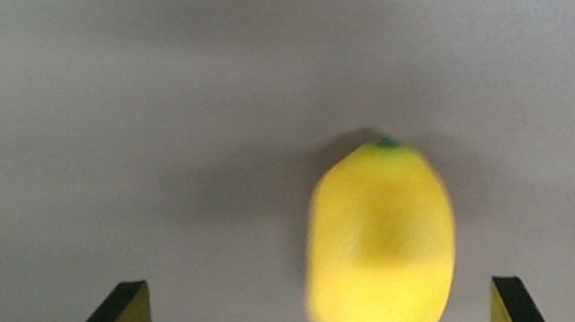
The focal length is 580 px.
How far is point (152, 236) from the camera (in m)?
0.26
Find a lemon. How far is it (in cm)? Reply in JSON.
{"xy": [383, 244], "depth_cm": 20.4}
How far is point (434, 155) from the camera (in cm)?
25.4
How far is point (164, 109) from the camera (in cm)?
25.1
